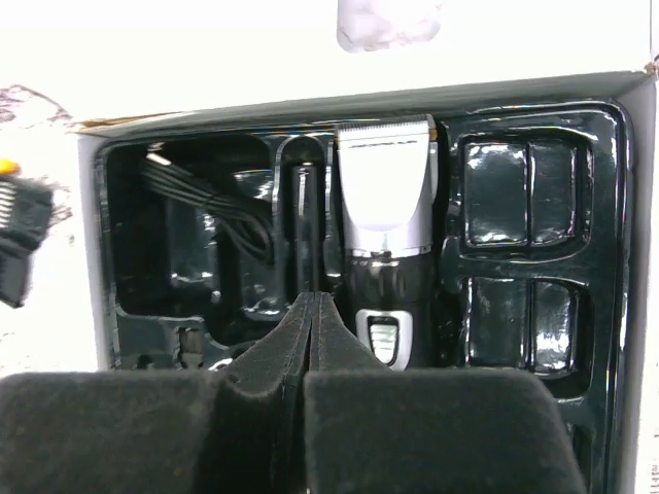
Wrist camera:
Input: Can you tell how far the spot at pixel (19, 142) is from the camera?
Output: 30.5 centimetres
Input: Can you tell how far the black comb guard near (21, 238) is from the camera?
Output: 30.4 centimetres
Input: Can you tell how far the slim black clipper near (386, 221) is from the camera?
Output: 18.4 centimetres
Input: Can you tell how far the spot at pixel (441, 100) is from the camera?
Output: 16.7 centimetres
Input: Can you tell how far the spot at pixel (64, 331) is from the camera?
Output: 31.5 centimetres
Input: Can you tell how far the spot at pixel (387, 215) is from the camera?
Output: 18.4 centimetres
